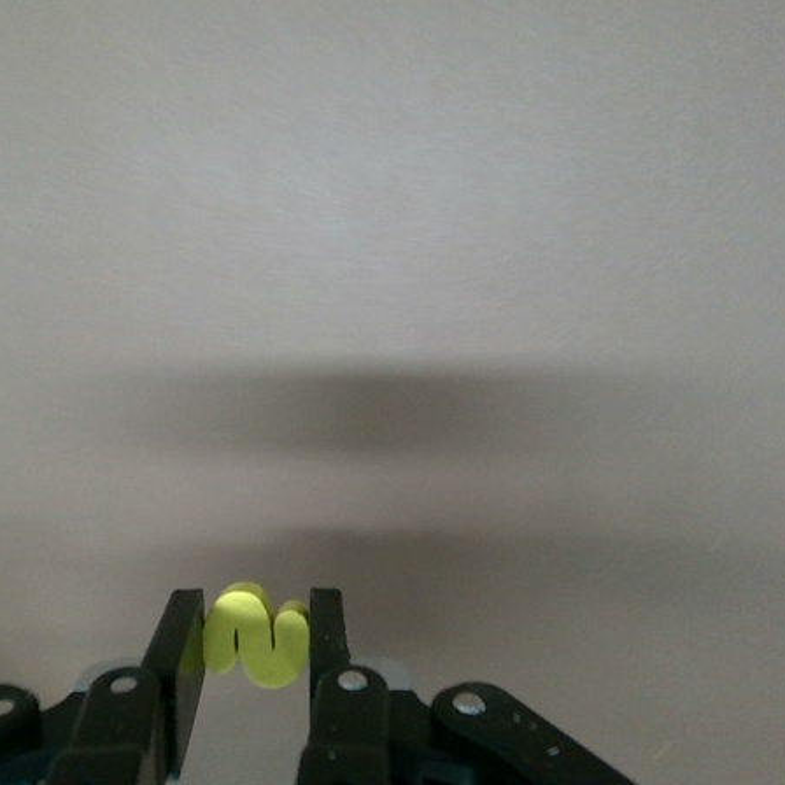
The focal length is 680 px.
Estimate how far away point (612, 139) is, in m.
0.222
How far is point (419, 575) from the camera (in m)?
0.249
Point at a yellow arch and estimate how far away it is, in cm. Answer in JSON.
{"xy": [268, 640], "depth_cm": 14.9}
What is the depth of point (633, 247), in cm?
22.6
